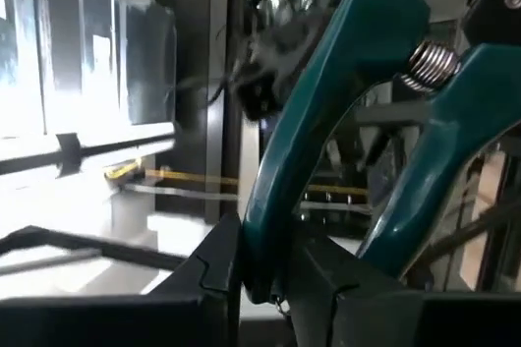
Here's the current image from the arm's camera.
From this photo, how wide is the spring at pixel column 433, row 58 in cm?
1.1 cm.
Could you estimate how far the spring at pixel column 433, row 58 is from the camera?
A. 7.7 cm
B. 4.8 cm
A
